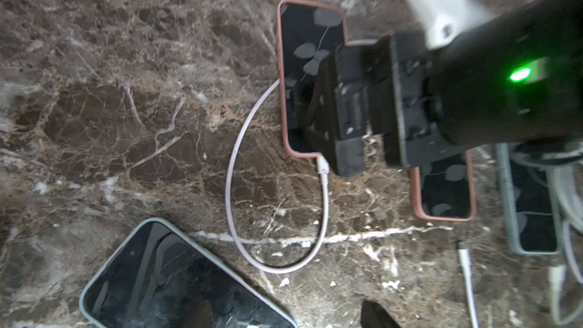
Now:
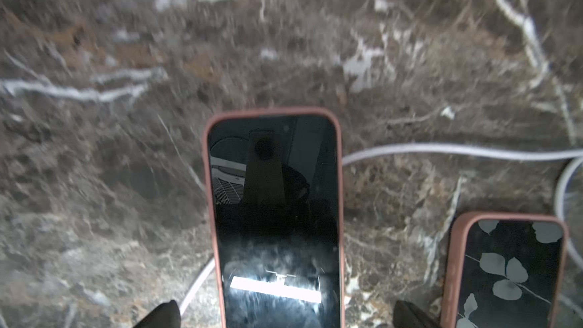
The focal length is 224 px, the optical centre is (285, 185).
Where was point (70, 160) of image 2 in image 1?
[194, 16]
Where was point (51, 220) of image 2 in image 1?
[176, 45]
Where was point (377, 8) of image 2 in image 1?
out of view
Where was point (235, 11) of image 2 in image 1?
out of view
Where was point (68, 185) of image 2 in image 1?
[191, 29]
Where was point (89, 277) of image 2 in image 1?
[196, 83]
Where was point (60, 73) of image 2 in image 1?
out of view
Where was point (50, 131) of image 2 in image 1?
[185, 0]
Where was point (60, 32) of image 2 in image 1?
out of view
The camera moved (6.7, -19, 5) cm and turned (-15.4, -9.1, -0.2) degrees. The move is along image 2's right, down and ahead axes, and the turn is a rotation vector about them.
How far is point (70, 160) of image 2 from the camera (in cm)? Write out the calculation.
Match in image 1: (194, 16)
Lens distortion: small, but non-square pixels can throw off triangulation
Estimated depth ≈ 12.7 cm
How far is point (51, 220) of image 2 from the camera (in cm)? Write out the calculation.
Match in image 1: (176, 45)
Lens distortion: small, but non-square pixels can throw off triangulation
Estimated depth ≈ 12.8 cm
